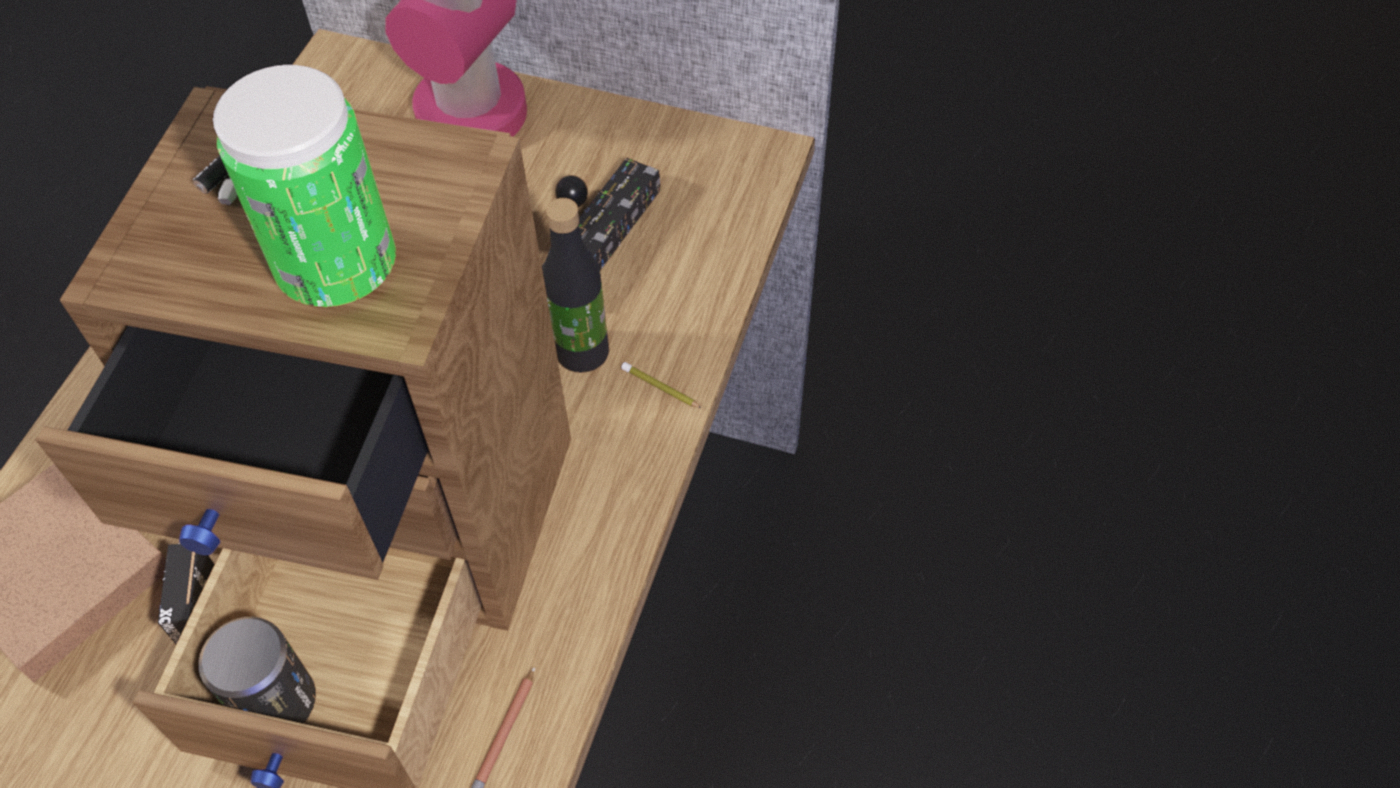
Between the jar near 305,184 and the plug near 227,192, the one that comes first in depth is the jar.
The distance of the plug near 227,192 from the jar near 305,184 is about 0.2 m.
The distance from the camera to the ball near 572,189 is 1.6 m.
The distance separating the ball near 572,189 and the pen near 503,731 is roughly 0.6 m.
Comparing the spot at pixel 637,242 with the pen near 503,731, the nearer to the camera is the pen near 503,731.
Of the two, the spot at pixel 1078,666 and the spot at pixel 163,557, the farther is the spot at pixel 1078,666.
